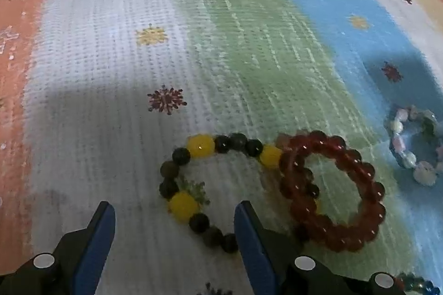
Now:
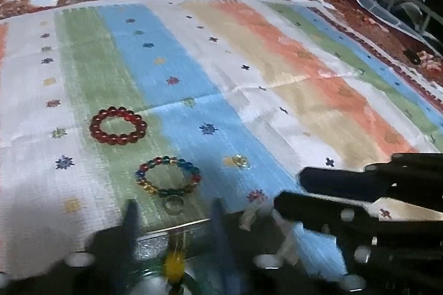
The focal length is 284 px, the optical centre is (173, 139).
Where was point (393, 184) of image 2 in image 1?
moved
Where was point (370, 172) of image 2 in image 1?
moved
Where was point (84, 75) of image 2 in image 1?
[228, 28]
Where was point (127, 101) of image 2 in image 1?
[335, 114]
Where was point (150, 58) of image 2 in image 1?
[342, 13]
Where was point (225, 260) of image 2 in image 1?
on the gripper
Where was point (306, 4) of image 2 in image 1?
out of view
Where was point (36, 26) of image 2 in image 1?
out of view
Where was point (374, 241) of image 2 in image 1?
on the gripper
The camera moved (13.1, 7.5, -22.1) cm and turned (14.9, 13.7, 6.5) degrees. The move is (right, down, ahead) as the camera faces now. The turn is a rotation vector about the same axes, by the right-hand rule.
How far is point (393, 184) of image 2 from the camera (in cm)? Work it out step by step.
In image 1: it moved, so can't triangulate
Depth ≈ 12.3 cm
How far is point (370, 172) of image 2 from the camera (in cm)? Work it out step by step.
In image 1: it moved, so can't triangulate
Depth ≈ 13.4 cm
